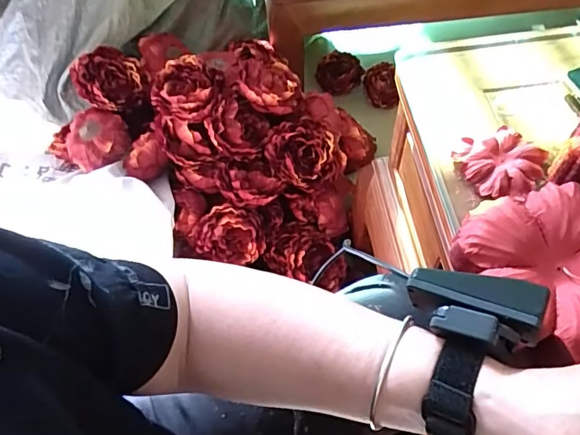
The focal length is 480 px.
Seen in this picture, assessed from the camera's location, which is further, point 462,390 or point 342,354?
point 342,354

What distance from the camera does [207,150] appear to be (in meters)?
0.809

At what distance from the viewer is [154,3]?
904mm

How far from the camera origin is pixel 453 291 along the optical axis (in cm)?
25.5

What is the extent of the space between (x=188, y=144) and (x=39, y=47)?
0.350 metres

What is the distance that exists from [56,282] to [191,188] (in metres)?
0.608

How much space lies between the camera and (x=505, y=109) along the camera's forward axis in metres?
0.481

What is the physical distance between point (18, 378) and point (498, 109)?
1.507 ft

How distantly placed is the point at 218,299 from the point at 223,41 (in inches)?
32.47

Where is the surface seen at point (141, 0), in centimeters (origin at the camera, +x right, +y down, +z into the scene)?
(-26.7, -39.3, 88.3)

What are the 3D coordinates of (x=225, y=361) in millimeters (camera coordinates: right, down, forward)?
(-39, 88, 299)

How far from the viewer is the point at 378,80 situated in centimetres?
111.3

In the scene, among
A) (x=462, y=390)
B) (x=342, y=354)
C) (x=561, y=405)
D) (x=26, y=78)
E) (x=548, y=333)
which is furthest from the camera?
(x=26, y=78)

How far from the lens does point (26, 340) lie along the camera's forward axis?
221 millimetres

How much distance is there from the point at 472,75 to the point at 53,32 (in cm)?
74.4

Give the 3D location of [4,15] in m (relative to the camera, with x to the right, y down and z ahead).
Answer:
(-0.496, -0.352, 0.863)

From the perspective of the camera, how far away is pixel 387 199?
26.60 inches

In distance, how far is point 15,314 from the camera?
0.220 meters

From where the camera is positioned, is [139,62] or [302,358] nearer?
[302,358]

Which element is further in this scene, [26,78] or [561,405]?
[26,78]

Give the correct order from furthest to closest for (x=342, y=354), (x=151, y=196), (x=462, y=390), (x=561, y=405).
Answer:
(x=151, y=196) > (x=342, y=354) > (x=462, y=390) > (x=561, y=405)

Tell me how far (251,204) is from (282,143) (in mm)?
112

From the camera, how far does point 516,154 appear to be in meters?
0.432
